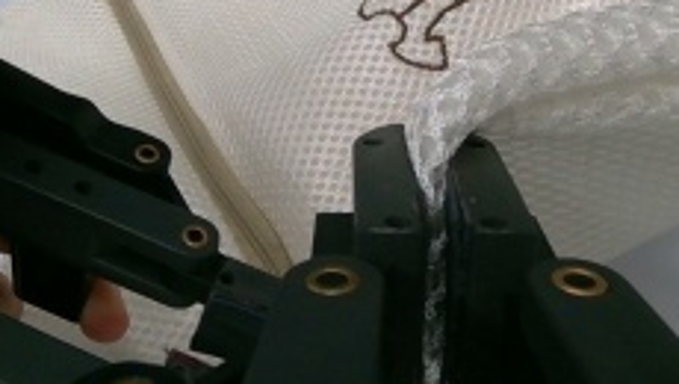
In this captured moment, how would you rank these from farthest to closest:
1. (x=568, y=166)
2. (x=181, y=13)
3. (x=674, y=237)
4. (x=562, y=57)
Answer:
1. (x=181, y=13)
2. (x=674, y=237)
3. (x=568, y=166)
4. (x=562, y=57)

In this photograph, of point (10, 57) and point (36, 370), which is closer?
point (36, 370)

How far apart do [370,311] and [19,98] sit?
3.54 inches

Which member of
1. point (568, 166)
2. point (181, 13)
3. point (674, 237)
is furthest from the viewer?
point (181, 13)

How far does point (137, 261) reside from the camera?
13.6 cm

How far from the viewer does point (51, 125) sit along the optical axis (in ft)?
0.434

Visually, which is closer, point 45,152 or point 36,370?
point 36,370

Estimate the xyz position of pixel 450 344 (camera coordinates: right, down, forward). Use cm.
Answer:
(1.5, 2.0, 8.6)

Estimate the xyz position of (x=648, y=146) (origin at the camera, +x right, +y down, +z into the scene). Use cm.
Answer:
(5.9, -0.9, 12.0)

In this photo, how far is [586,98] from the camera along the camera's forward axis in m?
0.110

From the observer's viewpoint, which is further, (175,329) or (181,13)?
(181,13)

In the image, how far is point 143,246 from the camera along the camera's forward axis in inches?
5.06

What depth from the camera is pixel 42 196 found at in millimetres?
124

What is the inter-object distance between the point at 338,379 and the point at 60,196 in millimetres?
86

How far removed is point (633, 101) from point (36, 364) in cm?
11.0

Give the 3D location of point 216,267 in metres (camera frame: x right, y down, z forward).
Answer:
(-0.025, 0.015, 0.134)

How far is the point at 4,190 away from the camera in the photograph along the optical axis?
0.124m

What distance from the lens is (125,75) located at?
284mm

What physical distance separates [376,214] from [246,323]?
0.179 ft

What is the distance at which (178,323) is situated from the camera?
0.192m

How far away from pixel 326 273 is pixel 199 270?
0.063 m

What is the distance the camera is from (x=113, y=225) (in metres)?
0.127
